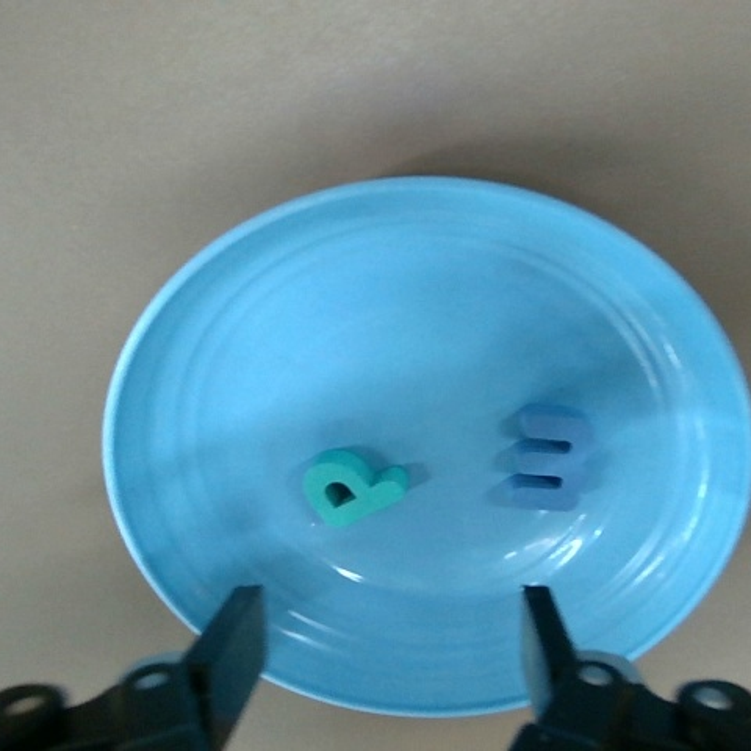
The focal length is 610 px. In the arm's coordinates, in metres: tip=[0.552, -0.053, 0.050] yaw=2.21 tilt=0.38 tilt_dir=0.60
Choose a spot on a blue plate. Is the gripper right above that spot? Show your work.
Blue plate: pixel (382, 319)
Where the gripper would land: (401, 499)
Offset right in the picture ≈ -0.003 m
Offset up in the picture ≈ 0.065 m
Picture right, in the arm's axes = (cos(yaw), sin(yaw)) = (cos(2.21), sin(2.21)) = (-0.597, 0.803)
Picture up, in the arm's axes = (-sin(yaw), cos(yaw)) = (-0.803, -0.597)
Move = offset right · picture right + offset up · picture up = -0.003 · (-0.597, 0.803) + 0.065 · (-0.803, -0.597) = (-0.050, -0.041) m
Goal = tip + move = (0.552, -0.053) + (-0.050, -0.041) = (0.502, -0.094) m
Distance to move = √((-0.050)² + (-0.041)²) = 0.065 m
Lined up (within 0.02 m)? 0.065 ≥ 0.02, so no
